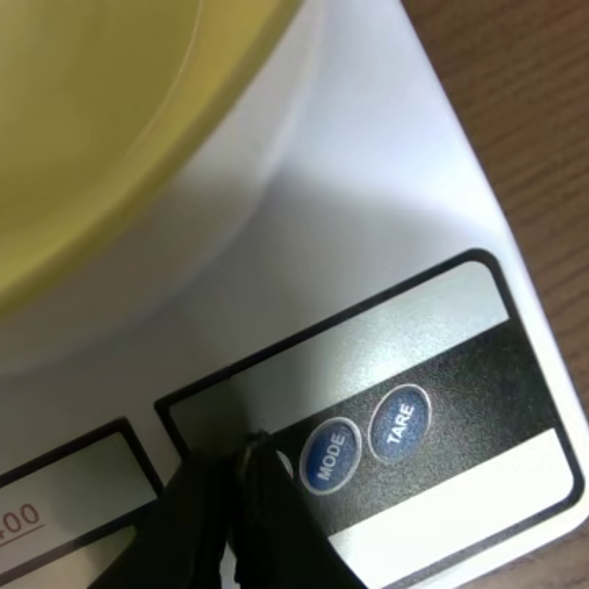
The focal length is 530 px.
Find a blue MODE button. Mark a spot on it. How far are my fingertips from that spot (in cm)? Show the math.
Where the fingertips would meet: pixel (229, 483), depth ≈ 9.5 cm
Blue MODE button: pixel (331, 457), depth ≈ 9.9 cm
Ahead = object depth - fingertip depth = 9.9 - 9.5 = 0.4 cm
Right of the fingertips ≈ 1.9 cm
Down from the fingertips ≈ -0.3 cm
Straight-line distance = sqrt(ahead^2 + right^2 + down^2) = sqrt(0.4^2 + 1.9^2 + (-0.3)^2) = 2.0 cm
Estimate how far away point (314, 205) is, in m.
0.095
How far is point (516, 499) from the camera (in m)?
0.102
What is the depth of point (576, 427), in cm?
10.1
